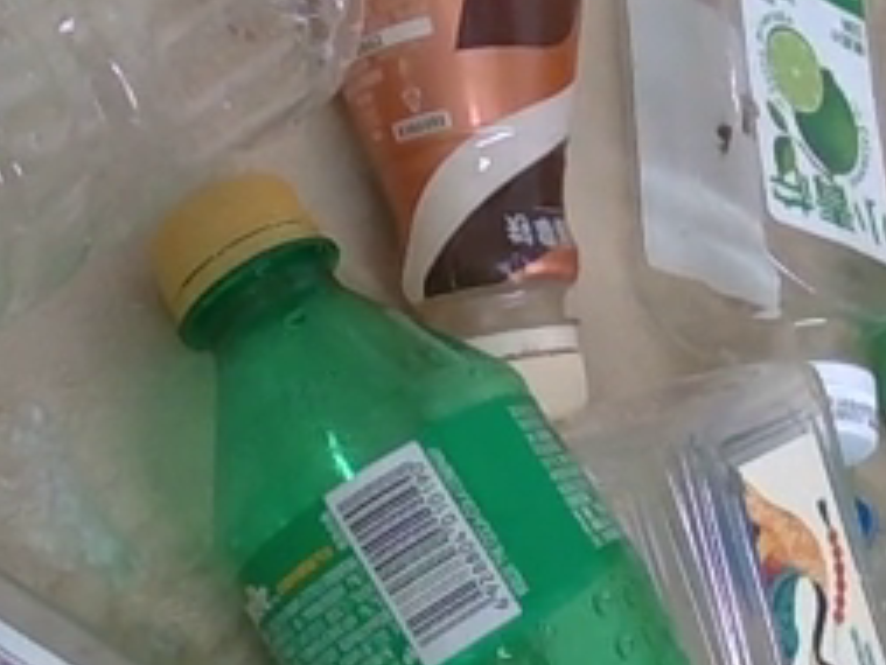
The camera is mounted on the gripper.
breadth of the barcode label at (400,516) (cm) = 1.6
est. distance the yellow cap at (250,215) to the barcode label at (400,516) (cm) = 6.6
